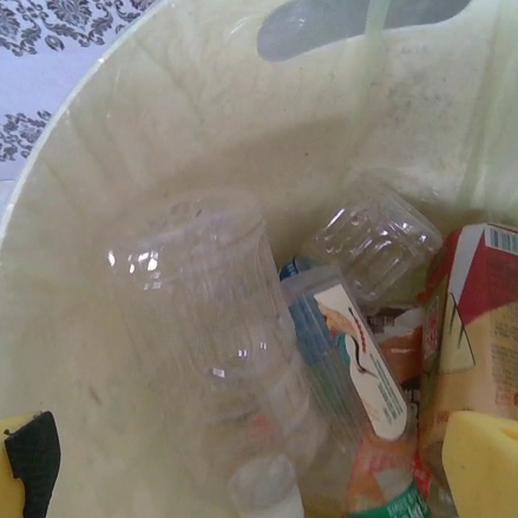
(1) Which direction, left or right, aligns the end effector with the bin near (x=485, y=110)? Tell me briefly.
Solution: I'm going with right.
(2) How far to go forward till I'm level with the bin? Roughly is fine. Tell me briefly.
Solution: Roughly 17 cm ahead of the tips.
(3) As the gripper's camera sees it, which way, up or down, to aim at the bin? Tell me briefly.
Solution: Up.
